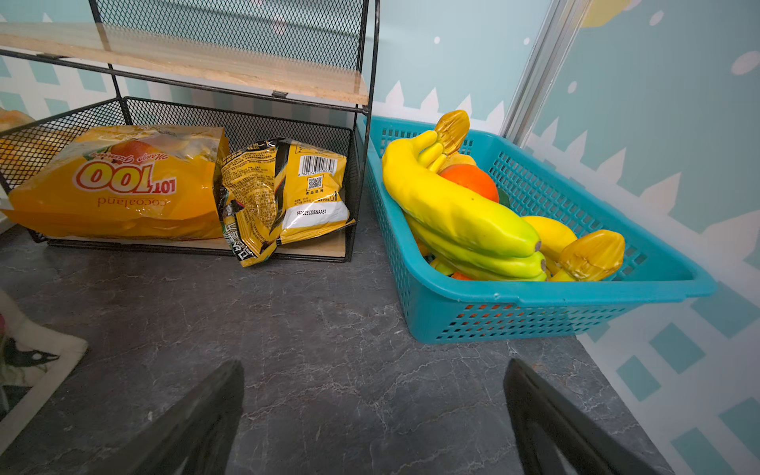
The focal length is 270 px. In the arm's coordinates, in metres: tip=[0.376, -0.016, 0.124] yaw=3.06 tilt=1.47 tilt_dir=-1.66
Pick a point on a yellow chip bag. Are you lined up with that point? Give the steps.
Yellow chip bag: pixel (130, 182)
Where the gripper would land, going straight down: below the image
Offset right in the image ≈ -0.203 m
Offset up in the image ≈ 0.160 m
Image right, in the arm's axes = (cos(yaw), sin(yaw)) = (cos(3.06), sin(3.06)) = (-0.997, 0.082)
Image up, in the arm's axes = (-sin(yaw), cos(yaw)) = (-0.082, -0.997)
Move = offset right · image right + offset up · image up = -0.203 · (-0.997, 0.082) + 0.160 · (-0.082, -0.997) = (0.189, -0.176) m
Target = tip + move = (0.376, -0.016) + (0.189, -0.176) = (0.565, -0.192) m
Length of the move = √(0.189² + (-0.176)²) = 0.258 m
Lined up (within 0.02 m)? 0.258 ≥ 0.02, so no
